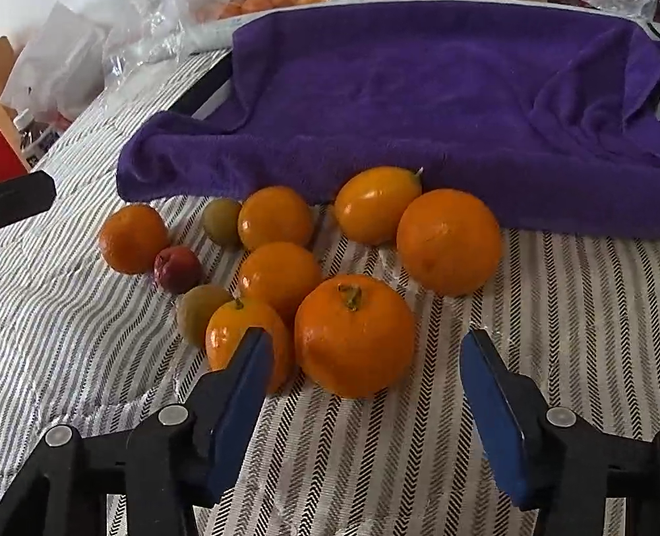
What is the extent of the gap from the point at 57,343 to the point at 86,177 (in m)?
0.172

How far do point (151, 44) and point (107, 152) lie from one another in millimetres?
135

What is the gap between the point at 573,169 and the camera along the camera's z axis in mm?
140

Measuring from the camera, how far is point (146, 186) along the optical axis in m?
0.246

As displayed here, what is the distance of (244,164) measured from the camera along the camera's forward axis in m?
0.203

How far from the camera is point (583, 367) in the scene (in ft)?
0.418

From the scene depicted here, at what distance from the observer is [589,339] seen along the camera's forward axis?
0.434 ft

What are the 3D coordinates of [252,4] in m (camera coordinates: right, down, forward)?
(-0.099, -0.307, 0.401)

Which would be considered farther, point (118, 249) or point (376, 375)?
point (118, 249)

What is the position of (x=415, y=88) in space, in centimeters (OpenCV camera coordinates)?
(5.7, -12.0, 25.1)

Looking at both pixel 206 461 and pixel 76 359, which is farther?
pixel 76 359

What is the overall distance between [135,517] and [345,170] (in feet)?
0.531

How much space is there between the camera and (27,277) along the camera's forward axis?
24.3 centimetres

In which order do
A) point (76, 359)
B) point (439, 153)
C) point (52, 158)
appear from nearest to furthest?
1. point (439, 153)
2. point (76, 359)
3. point (52, 158)

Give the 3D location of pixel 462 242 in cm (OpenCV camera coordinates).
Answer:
(4.6, -0.8, 13.7)

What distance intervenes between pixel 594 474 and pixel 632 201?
0.130 metres

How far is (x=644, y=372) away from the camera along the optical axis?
118mm

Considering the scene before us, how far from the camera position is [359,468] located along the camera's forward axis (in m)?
0.129

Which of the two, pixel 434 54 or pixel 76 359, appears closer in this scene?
pixel 76 359

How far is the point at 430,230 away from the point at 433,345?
44 millimetres

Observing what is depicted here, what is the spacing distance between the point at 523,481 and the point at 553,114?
0.208 m

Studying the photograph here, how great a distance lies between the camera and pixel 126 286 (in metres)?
0.212

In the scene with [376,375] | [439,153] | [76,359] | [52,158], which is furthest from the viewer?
[52,158]
